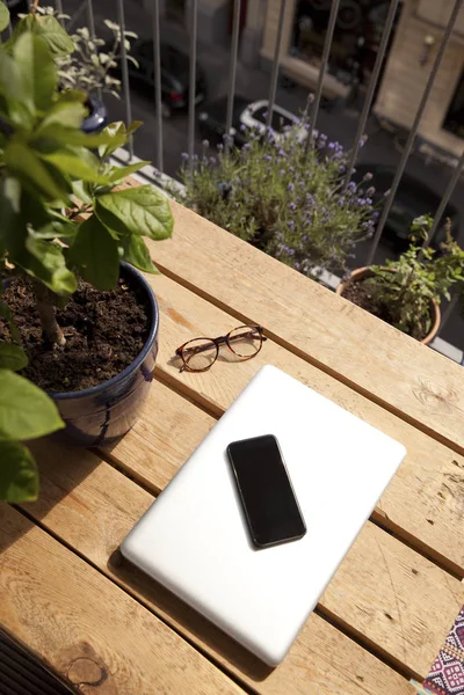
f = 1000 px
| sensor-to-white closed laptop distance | 44.7in |
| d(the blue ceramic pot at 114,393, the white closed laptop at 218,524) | 7.5in |
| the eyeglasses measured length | 4.4in |
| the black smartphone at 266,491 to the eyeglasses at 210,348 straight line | 9.3in |
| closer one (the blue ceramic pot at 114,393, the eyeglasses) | The blue ceramic pot |
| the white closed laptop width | 11.1in |
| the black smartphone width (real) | 2.4in |
